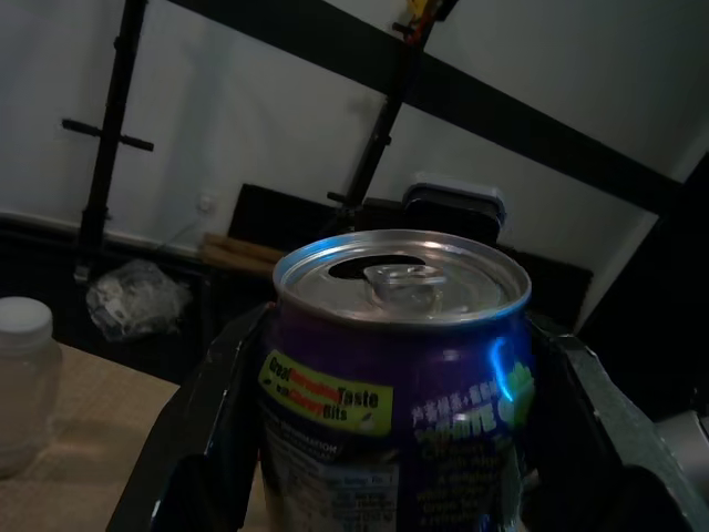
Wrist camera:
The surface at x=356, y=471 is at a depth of 66 millimetres.
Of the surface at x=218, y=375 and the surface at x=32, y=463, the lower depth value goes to the surface at x=218, y=375.
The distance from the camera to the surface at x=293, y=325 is 73 millimetres.
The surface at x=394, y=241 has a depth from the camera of 107 millimetres.
